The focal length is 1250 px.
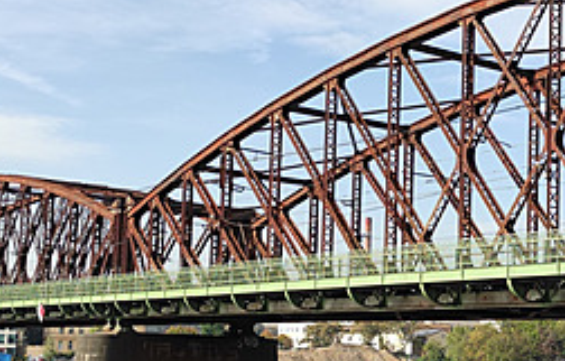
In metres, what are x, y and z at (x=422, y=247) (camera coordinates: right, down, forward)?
(5.25, 2.53, 46.50)

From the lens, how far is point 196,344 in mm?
69934

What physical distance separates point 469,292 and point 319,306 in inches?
428

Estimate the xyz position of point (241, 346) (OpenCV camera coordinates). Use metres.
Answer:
(-2.30, 9.38, 71.31)

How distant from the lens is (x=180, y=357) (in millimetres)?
69344

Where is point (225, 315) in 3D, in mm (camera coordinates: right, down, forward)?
(-2880, 6887, 64661)

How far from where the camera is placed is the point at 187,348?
229 ft

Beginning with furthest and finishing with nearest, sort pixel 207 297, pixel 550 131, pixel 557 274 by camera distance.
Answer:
1. pixel 207 297
2. pixel 550 131
3. pixel 557 274

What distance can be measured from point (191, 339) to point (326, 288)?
1999 cm

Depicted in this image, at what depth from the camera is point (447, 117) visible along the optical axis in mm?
54523

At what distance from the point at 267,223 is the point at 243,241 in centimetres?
574

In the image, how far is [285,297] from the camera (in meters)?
56.4

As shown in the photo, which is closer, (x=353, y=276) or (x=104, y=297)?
(x=353, y=276)

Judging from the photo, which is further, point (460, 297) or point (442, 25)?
point (442, 25)

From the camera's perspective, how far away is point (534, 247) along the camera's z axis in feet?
140

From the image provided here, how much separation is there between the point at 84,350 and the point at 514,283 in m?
33.6

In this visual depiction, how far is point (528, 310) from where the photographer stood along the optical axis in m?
44.5

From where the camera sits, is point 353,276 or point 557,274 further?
point 353,276

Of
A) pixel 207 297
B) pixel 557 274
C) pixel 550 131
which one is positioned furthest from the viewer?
pixel 207 297

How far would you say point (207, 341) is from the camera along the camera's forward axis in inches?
2771

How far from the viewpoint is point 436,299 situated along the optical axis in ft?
154

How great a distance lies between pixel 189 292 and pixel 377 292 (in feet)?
51.2

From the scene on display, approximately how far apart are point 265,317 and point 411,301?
48.8 feet
